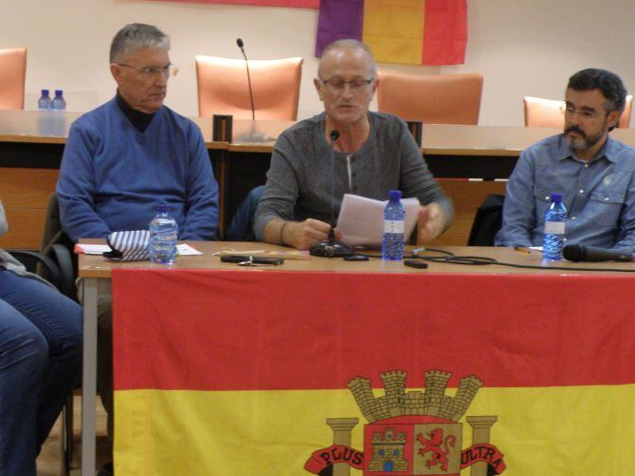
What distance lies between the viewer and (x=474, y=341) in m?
2.08

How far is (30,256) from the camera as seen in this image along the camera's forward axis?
2.74m

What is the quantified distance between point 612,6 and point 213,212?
470 centimetres

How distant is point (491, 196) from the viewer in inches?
128

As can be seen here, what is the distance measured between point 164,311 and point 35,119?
1888 millimetres

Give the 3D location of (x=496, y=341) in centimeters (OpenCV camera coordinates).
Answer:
(39, 23, 209)

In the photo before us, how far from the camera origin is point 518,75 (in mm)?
6613

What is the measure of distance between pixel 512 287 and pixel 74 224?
49.9 inches

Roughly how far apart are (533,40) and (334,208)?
426cm

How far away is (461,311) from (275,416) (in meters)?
0.46

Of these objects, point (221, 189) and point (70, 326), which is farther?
point (221, 189)

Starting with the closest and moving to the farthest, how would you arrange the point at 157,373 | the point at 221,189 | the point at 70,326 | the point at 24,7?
1. the point at 157,373
2. the point at 70,326
3. the point at 221,189
4. the point at 24,7

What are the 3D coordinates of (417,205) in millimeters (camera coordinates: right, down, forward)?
(262, -85, 2495)

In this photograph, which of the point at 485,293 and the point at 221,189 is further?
the point at 221,189

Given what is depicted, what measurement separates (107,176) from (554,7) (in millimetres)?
4623

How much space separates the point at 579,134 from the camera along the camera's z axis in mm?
3005

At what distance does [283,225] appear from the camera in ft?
8.47

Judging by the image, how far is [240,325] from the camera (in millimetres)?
2001

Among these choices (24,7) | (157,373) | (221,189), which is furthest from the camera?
(24,7)

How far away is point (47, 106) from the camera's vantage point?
4448mm

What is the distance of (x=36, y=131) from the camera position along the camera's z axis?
360cm

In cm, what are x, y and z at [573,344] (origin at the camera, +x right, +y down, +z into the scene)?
(57, 24, 213)
